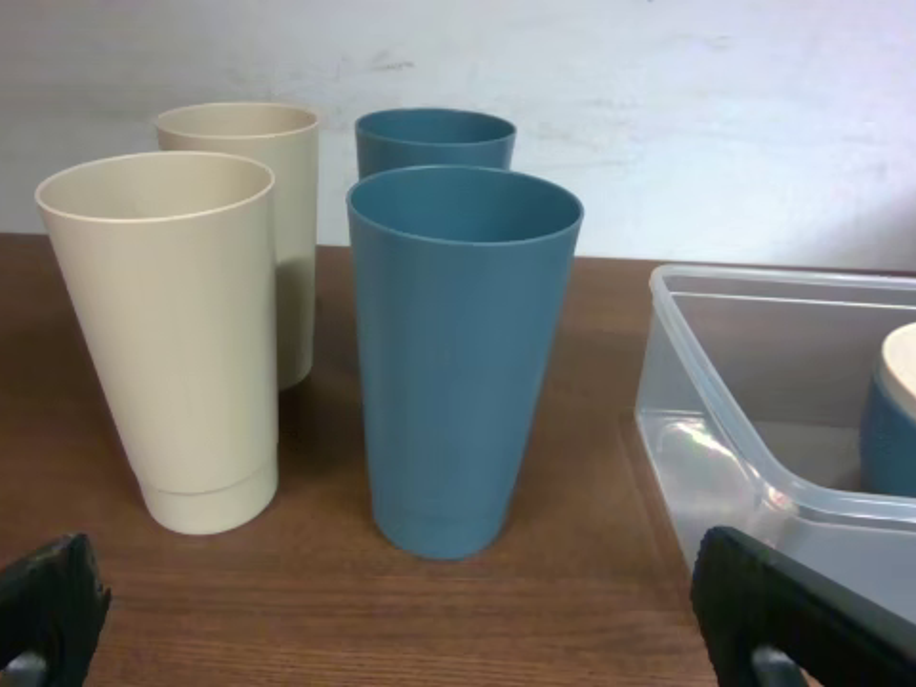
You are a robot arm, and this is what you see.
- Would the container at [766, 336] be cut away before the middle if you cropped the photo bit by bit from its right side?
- Yes.
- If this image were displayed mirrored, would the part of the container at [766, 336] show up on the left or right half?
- Left.
